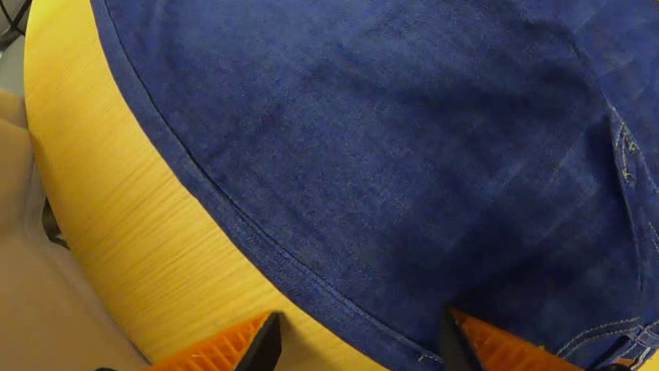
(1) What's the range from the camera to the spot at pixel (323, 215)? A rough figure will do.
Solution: about 13 cm
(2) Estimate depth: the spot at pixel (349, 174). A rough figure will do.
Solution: about 13 cm
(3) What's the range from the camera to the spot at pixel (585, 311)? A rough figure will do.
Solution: about 11 cm
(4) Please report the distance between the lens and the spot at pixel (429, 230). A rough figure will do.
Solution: about 12 cm
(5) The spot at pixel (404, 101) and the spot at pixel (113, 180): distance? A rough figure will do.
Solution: about 15 cm
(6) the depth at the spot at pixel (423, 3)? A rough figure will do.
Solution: about 12 cm
